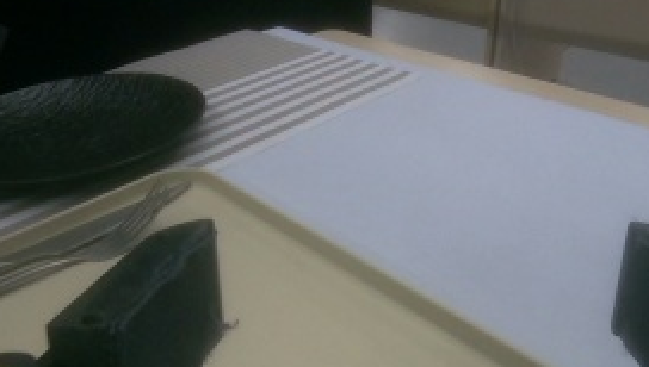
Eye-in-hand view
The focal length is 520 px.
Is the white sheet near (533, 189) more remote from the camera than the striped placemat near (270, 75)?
nope

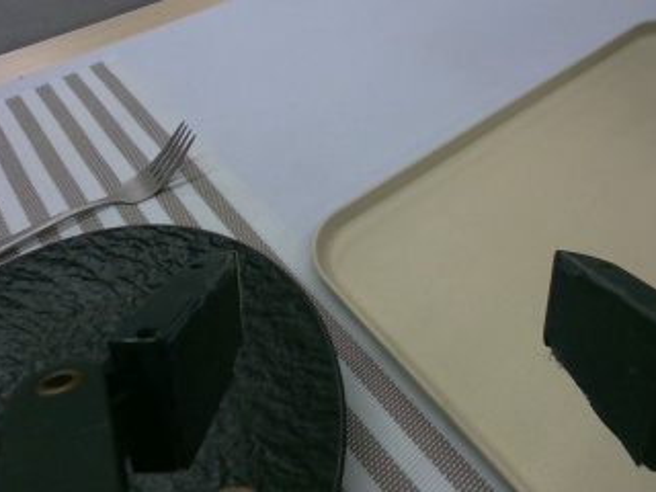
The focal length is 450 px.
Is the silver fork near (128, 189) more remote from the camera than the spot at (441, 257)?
yep

